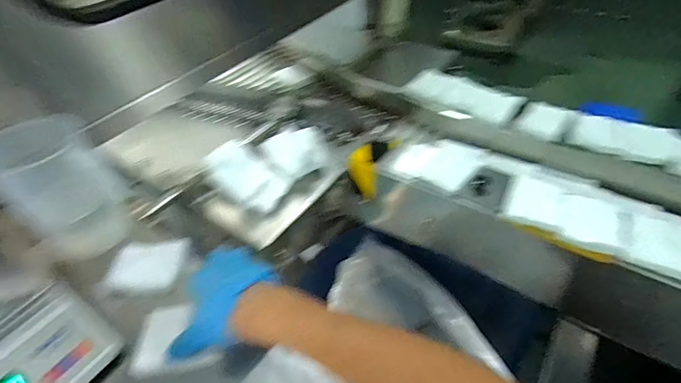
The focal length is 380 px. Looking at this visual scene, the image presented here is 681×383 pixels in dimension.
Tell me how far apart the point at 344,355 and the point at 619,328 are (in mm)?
476

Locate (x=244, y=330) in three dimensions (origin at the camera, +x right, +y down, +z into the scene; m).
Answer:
(-0.089, 0.128, 0.350)

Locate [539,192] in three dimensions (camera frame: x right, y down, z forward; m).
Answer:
(0.288, 0.001, 0.547)

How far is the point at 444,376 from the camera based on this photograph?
1.023 feet

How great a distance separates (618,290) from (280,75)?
0.78 m

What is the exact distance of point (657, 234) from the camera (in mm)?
480

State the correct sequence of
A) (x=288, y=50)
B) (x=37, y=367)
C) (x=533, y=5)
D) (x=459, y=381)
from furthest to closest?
1. (x=533, y=5)
2. (x=288, y=50)
3. (x=37, y=367)
4. (x=459, y=381)

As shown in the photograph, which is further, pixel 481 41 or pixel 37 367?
pixel 481 41

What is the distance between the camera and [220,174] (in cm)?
60.4

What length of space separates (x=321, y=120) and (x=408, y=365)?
560mm

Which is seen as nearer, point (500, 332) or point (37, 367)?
point (37, 367)

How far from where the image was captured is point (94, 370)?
414 mm

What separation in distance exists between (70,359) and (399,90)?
66.9 cm

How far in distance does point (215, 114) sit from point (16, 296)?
21.32 inches

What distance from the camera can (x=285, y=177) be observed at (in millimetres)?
630

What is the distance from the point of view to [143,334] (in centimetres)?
44.1

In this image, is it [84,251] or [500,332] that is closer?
[84,251]

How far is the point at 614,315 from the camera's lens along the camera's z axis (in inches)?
22.06

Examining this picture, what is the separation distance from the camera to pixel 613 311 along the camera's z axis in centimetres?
55.7

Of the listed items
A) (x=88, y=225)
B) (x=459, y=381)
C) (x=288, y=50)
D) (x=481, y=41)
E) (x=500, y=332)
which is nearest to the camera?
(x=459, y=381)

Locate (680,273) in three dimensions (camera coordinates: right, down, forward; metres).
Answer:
(0.399, 0.096, 0.445)

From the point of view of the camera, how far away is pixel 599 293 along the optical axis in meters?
0.56

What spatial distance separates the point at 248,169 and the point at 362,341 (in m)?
0.37
